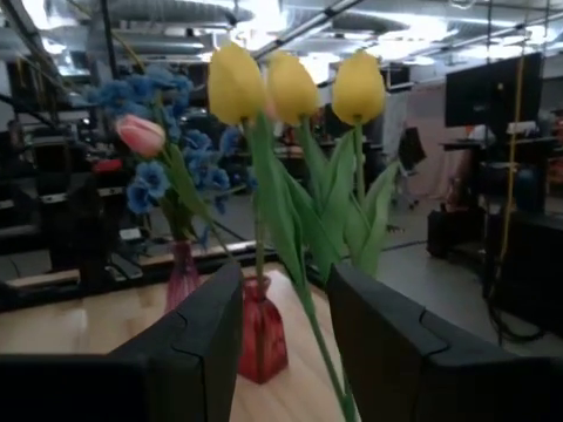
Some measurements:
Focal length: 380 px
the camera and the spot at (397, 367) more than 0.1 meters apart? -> No.
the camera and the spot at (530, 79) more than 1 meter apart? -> Yes.
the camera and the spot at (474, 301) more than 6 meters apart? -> No.
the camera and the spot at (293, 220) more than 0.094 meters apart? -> Yes.
